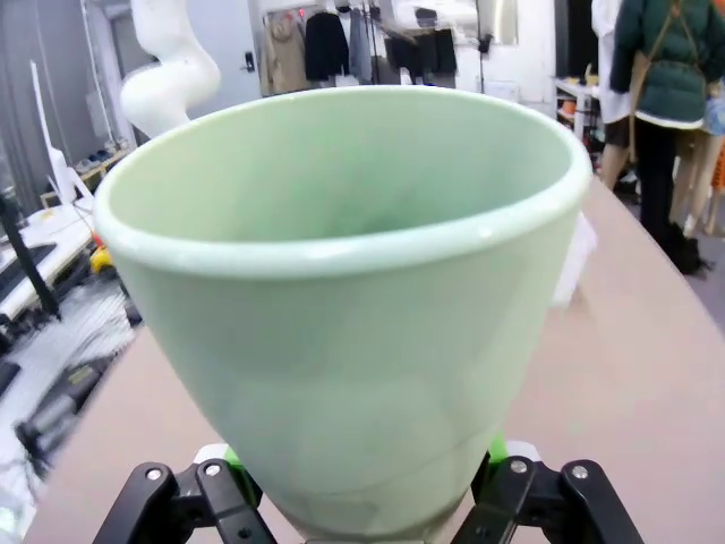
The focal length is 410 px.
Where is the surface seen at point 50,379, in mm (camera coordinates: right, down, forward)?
(-534, 155, 542)

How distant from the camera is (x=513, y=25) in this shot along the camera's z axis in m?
3.01

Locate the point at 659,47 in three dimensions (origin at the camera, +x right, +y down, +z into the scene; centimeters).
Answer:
(114.9, -93.7, 109.3)

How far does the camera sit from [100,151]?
2.68 metres

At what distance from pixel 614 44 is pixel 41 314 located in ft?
6.87

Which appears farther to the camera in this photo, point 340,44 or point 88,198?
point 340,44

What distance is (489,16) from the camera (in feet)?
9.82

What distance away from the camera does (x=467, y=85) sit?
3366mm

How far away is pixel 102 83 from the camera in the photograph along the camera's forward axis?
8.894 ft

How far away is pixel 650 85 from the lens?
1197 millimetres

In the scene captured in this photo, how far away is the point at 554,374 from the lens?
0.29m

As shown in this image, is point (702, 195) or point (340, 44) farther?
point (340, 44)

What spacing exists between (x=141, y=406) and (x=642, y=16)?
1.87 meters

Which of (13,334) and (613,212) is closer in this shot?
(613,212)

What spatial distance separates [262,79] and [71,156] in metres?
1.80

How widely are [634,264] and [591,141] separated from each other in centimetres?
250.6

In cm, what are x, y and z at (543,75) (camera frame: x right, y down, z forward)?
(167.8, -199.8, 324.8)

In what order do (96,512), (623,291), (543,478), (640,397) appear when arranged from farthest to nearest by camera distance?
(623,291)
(640,397)
(96,512)
(543,478)

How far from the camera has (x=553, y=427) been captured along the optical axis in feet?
0.84

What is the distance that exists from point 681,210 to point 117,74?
5.25 metres

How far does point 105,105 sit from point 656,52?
3807 millimetres

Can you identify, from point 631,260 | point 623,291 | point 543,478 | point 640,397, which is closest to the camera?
point 543,478

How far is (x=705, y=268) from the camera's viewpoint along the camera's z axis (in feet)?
5.51
